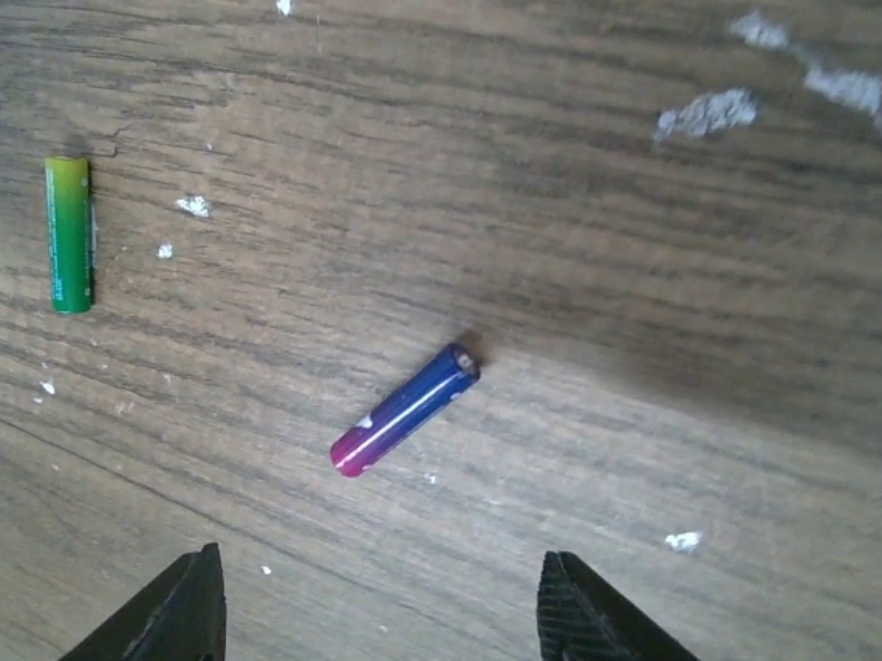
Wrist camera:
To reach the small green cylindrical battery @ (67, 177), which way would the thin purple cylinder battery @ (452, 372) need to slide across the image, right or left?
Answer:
Left
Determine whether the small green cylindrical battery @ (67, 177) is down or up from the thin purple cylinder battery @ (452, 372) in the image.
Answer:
Up
